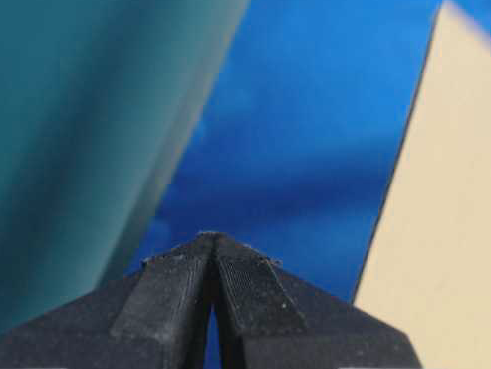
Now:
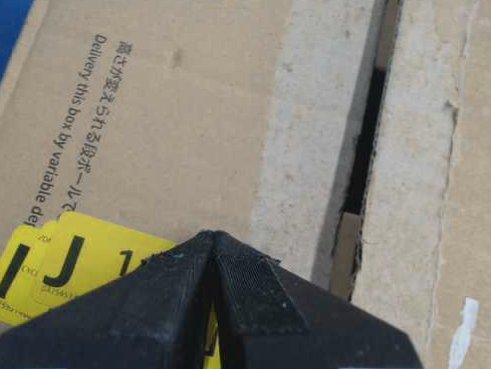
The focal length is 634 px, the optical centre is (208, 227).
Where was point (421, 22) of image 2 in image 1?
out of view
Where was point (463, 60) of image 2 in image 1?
out of view
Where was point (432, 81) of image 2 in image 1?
out of view
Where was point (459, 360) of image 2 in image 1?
out of view
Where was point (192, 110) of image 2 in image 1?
out of view
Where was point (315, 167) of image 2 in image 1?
out of view
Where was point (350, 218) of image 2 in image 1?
out of view
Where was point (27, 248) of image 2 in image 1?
out of view
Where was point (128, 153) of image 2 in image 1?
out of view
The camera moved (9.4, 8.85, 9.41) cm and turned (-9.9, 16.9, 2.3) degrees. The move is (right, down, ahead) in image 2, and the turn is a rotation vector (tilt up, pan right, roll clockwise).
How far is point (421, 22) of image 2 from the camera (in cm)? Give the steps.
In image 1: out of view, so can't triangulate
Depth ≈ 20.2 cm
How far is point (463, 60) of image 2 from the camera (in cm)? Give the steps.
In image 1: out of view, so can't triangulate
Depth ≈ 20.1 cm
